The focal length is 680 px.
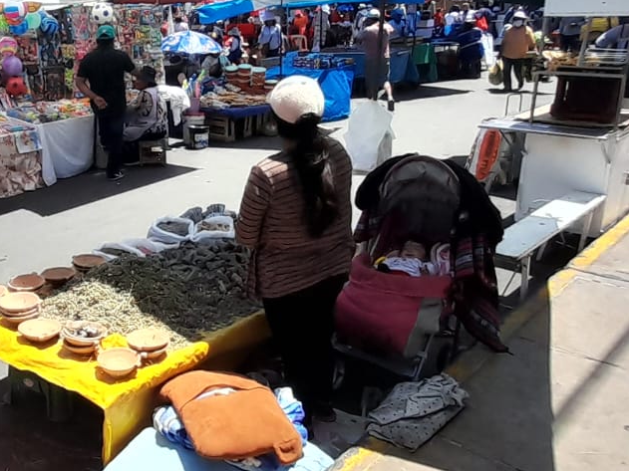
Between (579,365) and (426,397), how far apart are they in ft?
3.63

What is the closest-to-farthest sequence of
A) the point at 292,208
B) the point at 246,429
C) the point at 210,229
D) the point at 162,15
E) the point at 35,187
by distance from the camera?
the point at 246,429
the point at 292,208
the point at 210,229
the point at 35,187
the point at 162,15

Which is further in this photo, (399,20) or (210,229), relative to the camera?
(399,20)

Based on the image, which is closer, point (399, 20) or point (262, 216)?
point (262, 216)

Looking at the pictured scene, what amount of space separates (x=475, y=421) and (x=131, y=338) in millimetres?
1735

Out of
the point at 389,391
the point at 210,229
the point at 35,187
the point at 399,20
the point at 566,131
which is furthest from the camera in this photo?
the point at 399,20

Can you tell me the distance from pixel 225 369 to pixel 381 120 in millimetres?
5514

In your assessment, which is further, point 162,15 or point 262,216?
point 162,15

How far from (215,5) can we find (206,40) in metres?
4.18

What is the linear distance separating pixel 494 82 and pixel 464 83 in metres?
1.84

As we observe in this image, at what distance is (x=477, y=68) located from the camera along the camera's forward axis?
20.7 m

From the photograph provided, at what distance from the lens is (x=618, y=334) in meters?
4.70

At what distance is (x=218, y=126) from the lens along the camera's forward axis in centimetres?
1136

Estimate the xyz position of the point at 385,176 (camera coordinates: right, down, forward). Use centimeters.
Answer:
(39, -37, 443)

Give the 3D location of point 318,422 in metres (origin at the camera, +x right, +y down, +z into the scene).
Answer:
(-0.02, 0.99, 3.77)

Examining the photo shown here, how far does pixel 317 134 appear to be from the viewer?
3456mm

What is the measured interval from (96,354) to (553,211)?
13.1ft

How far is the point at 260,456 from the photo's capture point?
9.79 ft

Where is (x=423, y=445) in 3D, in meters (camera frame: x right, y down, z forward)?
(0.46, 0.97, 3.45)

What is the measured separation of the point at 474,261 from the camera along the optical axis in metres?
4.21

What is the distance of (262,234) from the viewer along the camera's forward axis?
3.51 meters

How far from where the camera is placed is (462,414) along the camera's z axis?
3.73m

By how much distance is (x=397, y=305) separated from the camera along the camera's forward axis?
392 cm
